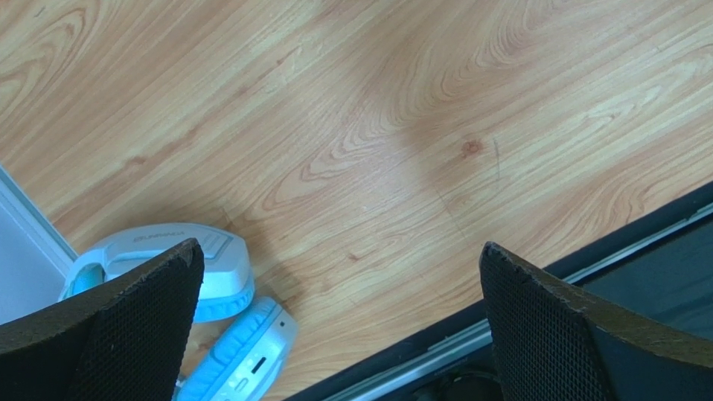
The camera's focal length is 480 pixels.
- dist the black rail located at <708, 232> to point <213, 233>: 37.5 centimetres.
- point <285, 396> distance from point <373, 62>: 31.9 centimetres.
- the black rail located at <708, 232> depth from viewpoint: 36.8 centimetres.
- camera range to point <134, 174>: 40.4 centimetres.
- depth at point <373, 62>: 35.3 centimetres.
- measured depth of point <213, 233>: 37.3 centimetres.
- measured depth of point <459, 51>: 34.4 centimetres.
- point <285, 396> distance from lens: 46.4 centimetres.
